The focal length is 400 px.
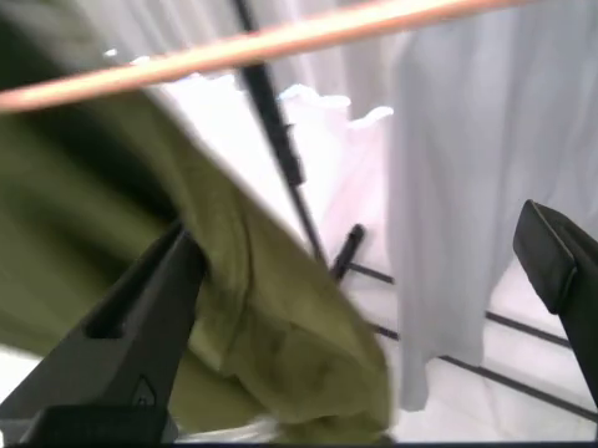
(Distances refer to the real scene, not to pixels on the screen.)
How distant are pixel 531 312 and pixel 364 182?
0.644 metres

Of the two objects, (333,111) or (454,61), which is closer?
(454,61)

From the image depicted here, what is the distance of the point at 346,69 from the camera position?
53.30 inches

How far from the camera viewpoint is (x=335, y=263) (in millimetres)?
1178

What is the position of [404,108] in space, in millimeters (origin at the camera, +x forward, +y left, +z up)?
(318, -85, 93)

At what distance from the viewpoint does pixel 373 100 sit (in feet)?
4.735

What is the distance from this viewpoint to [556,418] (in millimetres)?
860

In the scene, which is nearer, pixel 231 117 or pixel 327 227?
pixel 327 227

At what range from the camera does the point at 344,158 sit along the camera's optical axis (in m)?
1.438

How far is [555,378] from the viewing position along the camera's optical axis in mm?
900

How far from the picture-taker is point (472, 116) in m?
0.338

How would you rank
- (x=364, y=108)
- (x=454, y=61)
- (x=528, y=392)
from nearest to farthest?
(x=454, y=61), (x=528, y=392), (x=364, y=108)

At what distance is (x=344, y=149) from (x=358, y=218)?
1.014 ft

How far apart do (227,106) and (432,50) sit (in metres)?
1.538

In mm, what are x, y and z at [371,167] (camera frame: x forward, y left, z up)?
(1386, -253, 197)

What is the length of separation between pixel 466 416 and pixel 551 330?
0.303 m

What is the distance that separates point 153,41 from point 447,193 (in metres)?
1.741

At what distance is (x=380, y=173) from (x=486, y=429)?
0.814 metres

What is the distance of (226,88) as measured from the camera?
1.799 metres

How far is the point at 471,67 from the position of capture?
1.002 ft

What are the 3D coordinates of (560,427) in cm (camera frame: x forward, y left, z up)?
(84.9, -58.4, -45.8)

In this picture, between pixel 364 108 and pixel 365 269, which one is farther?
pixel 364 108

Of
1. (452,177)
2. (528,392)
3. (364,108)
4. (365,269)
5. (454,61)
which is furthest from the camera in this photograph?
(364,108)
